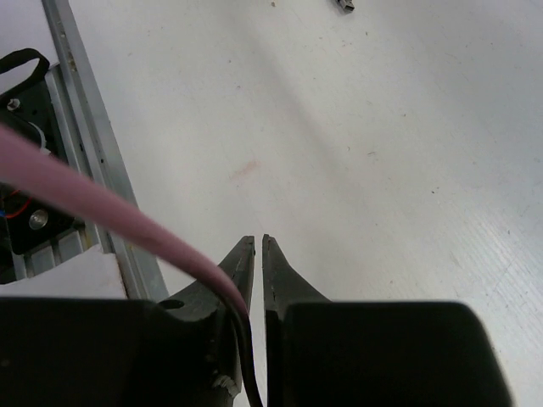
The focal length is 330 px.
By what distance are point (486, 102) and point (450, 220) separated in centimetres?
10.7

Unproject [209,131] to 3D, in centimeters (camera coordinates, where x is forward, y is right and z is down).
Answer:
(31.4, -5.8, -7.3)

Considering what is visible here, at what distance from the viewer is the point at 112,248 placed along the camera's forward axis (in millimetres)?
301

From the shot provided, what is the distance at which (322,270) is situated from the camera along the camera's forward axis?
0.841 feet

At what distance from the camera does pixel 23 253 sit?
0.309m

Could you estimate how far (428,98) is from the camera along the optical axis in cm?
28.2

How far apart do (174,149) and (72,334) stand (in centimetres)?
30.1

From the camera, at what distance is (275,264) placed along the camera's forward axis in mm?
108

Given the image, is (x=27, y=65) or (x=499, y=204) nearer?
(x=499, y=204)

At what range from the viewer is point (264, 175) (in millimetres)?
290

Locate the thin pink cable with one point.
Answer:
[85,195]

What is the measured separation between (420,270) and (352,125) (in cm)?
13.3

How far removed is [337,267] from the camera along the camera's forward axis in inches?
10.02

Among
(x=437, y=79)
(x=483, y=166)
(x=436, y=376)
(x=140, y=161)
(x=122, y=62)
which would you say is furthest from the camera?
(x=122, y=62)

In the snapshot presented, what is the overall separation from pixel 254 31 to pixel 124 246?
249 mm

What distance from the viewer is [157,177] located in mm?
310

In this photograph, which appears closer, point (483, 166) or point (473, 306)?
point (473, 306)

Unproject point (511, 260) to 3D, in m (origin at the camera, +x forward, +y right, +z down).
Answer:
(0.233, 0.170, 0.037)
